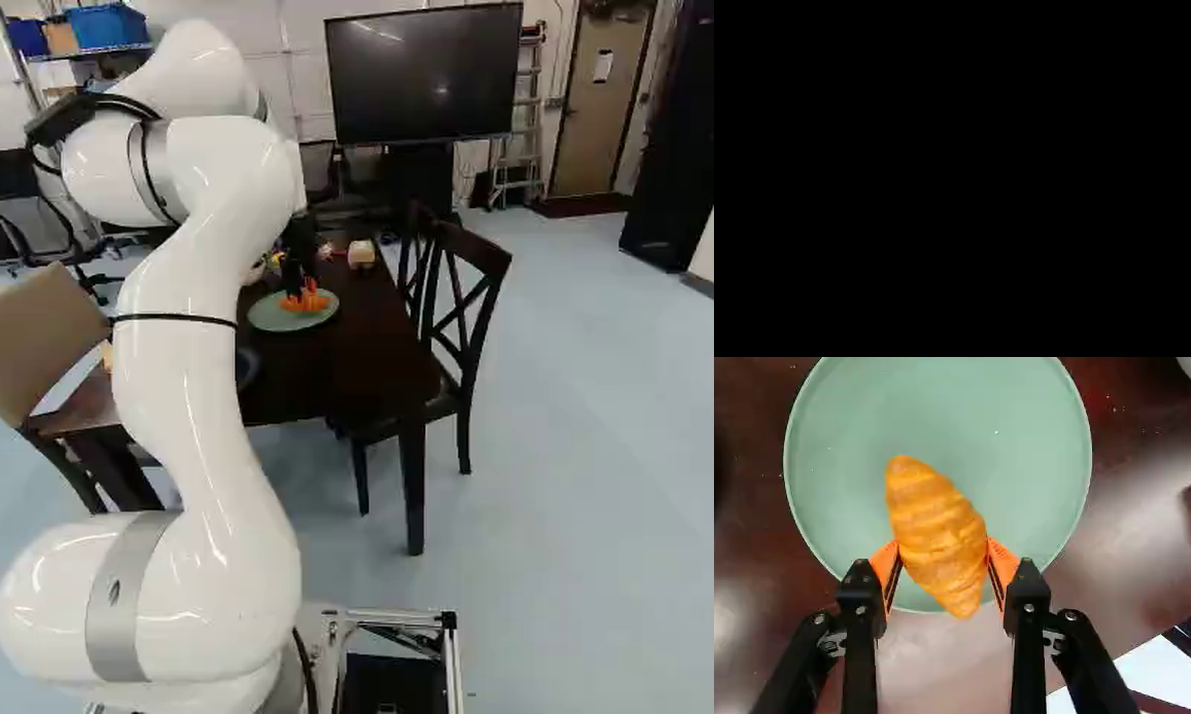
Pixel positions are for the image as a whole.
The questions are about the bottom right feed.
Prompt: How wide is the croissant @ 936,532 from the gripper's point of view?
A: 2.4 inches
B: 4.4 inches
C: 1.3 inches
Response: A

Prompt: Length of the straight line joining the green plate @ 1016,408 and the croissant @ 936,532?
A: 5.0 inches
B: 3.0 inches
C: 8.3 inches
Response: A

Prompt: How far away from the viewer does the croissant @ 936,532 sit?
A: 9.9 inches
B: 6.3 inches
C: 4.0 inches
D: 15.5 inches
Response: B

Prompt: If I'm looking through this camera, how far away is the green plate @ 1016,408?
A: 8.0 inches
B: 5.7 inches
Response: A

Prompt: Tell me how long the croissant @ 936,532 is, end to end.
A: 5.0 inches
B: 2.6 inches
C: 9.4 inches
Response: A

